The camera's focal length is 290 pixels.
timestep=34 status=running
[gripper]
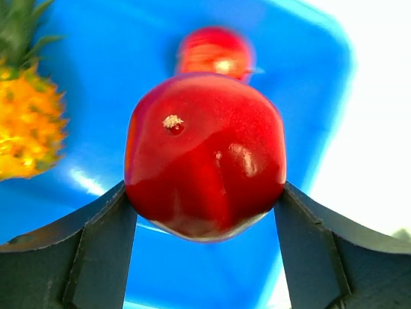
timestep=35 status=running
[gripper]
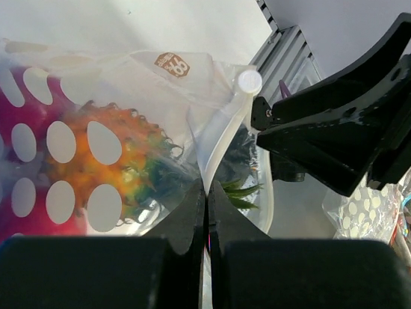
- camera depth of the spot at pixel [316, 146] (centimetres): 21
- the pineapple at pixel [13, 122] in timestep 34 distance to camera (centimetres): 25
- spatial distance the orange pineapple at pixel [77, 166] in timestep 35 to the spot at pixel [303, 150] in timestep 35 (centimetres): 18
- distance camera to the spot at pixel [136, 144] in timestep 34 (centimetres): 11
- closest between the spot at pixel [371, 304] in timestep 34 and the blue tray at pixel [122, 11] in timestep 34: spot at pixel [371, 304] in timestep 34
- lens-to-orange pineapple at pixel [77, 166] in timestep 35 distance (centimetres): 23
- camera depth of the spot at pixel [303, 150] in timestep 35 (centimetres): 21
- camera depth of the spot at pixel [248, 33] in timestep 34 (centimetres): 31
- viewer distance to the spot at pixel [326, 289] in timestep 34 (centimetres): 8
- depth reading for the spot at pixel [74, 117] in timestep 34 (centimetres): 34
